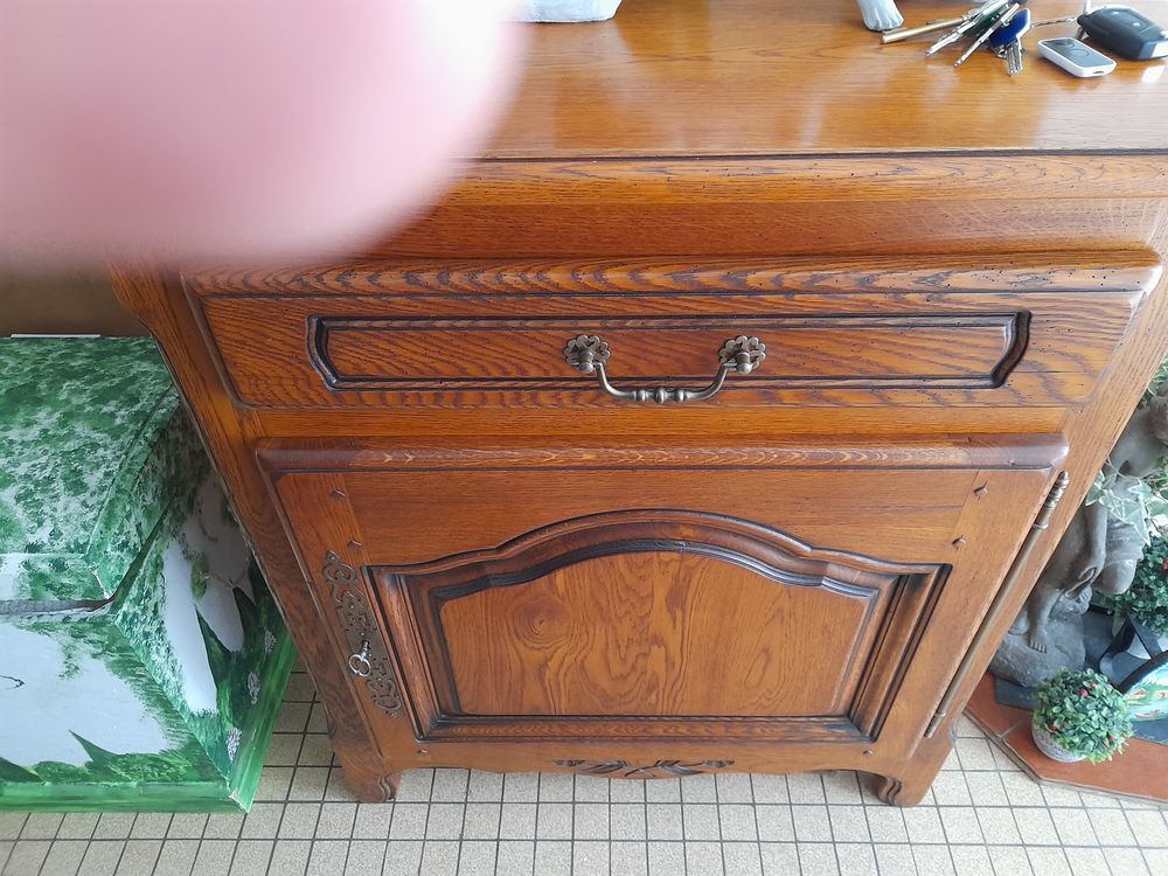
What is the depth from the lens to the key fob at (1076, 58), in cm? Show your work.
Edge pixels: (1043, 39), (1105, 75)
True size across the view ≈ 5.4 cm
Size in the image = sqrt((1105 - 1043)^2 + (75 - 39)^2) = 72 px
Focal length ≈ 840 px
Depth = focal length * true size / size in the image = 840 * 5.4 / 72 = 63.0 cm
